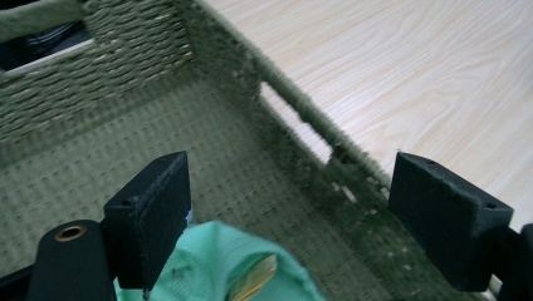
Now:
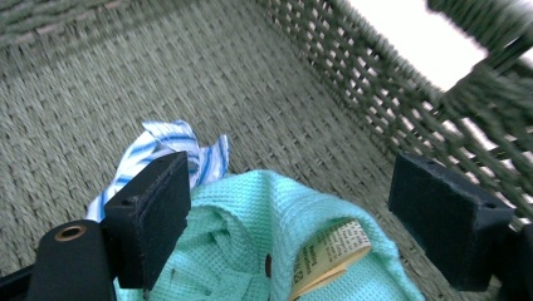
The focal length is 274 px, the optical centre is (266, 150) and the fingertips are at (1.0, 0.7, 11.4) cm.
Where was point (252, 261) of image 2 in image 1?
[208, 288]
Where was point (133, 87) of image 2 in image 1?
[125, 159]
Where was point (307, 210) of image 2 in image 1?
[238, 248]
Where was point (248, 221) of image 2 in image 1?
[203, 259]
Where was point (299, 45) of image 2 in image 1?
[250, 121]
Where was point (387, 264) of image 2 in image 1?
[303, 285]
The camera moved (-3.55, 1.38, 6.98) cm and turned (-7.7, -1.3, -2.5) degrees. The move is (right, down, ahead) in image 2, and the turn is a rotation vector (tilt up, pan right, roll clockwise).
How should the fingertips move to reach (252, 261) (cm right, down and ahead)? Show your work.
In image 1: (208, 288)
Lens distortion: small
With the camera's turn undone = (208, 288) rotated by (7.7, 1.3, 2.5) degrees = (213, 242)
Shift in x = 213 - 252 = -39 px
Pixels from centre = 213 - 266 = -53 px
Depth = (focal length * move right - pixels from centre * move ahead) / shift = (274 * (-3.55) - (-53) * 6.98) / (-39) = (-972.7 - (-369.94)) / (-39) = -602.76 / (-39) = 15.5 cm
Right of the camera = (x - centre x) * depth / focal length = (252 - 266) * 15.5 / 274 = -0.8 cm
Down from the camera = (y - centre y) * depth / focal length = (261 - 150) * 15.5 / 274 = 6.3 cm
From the fingertips = (right, down, depth) - fingertips = (-0.8, 6.3, 15.5) - (1.0, 0.7, 11.4) = (-1.8, 5.6, 4.1) cm
Between the fingers? no
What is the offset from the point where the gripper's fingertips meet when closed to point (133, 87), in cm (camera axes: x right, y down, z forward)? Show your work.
In image 1: (125, 159)
Lens distortion: small
With the camera's turn undone = (125, 159) rotated by (7.7, 1.3, 2.5) degrees = (132, 116)
Shift in y = 116 - 87 = 29 px
Pixels from centre = 116 - 150 = -34 px
Depth = (focal length * move down - pixels from centre * move ahead) / shift = (274 * 1.38 - (-34) * 6.98) / 29 = (378.12 - (-237.32)) / 29 = 615.44 / 29 = 21.2 cm
Right of the camera: about -10.4 cm
Down from the camera: about -5.0 cm
From the fingertips = (right, down, depth) - fingertips = (-10.4, -5.0, 21.2) - (1.0, 0.7, 11.4) = (-11.4, -5.7, 9.8) cm
Between the fingers? no
